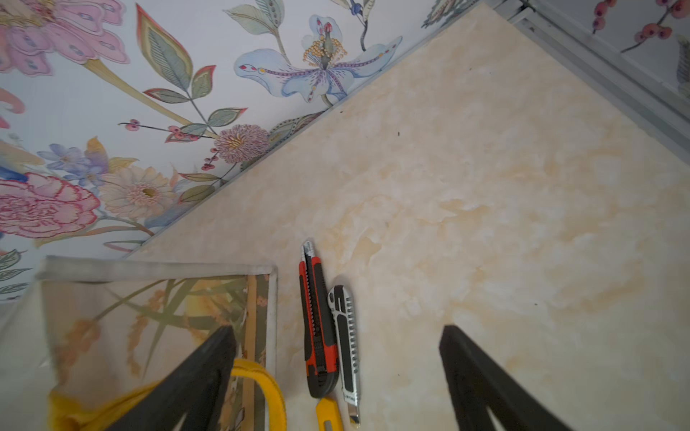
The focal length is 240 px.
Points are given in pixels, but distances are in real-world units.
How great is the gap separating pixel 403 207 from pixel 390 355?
154 millimetres

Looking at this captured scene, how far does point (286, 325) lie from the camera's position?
0.313m

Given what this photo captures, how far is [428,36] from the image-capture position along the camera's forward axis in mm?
379

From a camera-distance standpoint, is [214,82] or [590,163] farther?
[214,82]

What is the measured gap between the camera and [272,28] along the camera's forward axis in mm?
294

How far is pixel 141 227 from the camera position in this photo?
1.584ft

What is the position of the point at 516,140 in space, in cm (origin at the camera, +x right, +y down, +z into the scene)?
(20.1, -6.9, 26.9)

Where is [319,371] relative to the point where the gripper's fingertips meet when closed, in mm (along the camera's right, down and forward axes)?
(-20, 119, 171)

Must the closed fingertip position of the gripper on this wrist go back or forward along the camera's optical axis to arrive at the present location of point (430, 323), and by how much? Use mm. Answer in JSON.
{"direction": "forward", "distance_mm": 155}

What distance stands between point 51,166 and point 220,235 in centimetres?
22.6

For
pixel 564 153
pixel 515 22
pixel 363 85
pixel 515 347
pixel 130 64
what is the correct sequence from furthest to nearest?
pixel 363 85 → pixel 515 22 → pixel 130 64 → pixel 564 153 → pixel 515 347

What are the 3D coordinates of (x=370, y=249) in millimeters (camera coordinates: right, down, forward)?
(41, 49, 298)

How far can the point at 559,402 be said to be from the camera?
0.200 m

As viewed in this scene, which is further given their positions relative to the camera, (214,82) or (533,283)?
(214,82)

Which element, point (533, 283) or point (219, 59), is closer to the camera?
point (533, 283)

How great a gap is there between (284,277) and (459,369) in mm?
280

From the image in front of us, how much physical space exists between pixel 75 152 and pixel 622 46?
699mm

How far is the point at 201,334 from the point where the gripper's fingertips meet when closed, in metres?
0.189

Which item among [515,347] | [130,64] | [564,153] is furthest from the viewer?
[130,64]

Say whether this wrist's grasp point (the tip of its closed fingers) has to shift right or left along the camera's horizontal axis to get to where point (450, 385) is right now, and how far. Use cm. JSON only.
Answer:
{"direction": "right", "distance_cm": 4.2}

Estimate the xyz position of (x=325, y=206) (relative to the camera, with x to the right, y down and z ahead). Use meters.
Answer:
(-0.017, -0.001, 0.342)

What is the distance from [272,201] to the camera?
0.382m

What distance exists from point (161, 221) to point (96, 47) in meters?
0.317

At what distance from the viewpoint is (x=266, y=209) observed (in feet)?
1.258

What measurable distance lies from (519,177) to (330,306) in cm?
24.7

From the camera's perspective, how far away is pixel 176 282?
0.214m

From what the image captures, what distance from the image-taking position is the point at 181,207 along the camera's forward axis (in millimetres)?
477
